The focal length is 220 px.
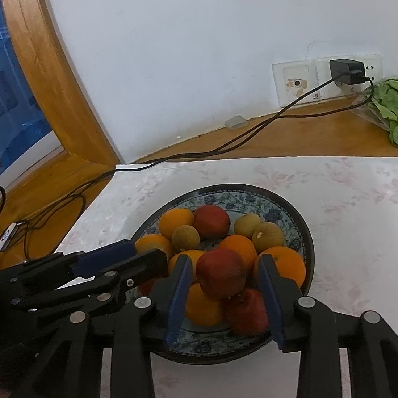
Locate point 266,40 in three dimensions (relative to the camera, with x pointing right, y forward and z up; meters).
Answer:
(0.105, 0.303, 0.275)

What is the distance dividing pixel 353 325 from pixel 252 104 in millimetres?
391

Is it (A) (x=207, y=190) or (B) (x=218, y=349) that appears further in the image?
(A) (x=207, y=190)

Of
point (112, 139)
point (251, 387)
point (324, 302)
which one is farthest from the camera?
point (112, 139)

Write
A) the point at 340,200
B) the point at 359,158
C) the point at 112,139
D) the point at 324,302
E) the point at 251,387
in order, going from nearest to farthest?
1. the point at 251,387
2. the point at 324,302
3. the point at 340,200
4. the point at 359,158
5. the point at 112,139

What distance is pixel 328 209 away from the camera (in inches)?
7.36

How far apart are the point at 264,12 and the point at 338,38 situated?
155 millimetres

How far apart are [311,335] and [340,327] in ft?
0.06

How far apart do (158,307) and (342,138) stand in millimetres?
312

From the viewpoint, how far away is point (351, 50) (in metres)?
0.29

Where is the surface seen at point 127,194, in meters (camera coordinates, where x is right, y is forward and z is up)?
(-0.111, 0.335, 0.008)

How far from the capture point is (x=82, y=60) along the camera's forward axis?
29.8 cm

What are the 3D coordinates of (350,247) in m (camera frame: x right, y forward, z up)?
(0.123, 0.151, -0.040)

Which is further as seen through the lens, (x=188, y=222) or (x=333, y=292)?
(x=188, y=222)

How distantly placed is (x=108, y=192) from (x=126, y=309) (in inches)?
12.69

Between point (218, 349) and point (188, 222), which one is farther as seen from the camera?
point (188, 222)

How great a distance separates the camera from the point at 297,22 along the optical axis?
275 millimetres

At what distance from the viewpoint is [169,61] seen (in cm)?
32.4

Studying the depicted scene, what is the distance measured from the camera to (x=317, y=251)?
0.16 meters

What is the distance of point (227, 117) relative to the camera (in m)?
0.39

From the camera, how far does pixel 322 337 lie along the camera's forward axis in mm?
53

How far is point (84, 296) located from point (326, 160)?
0.904ft

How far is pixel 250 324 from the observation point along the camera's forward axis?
0.12m
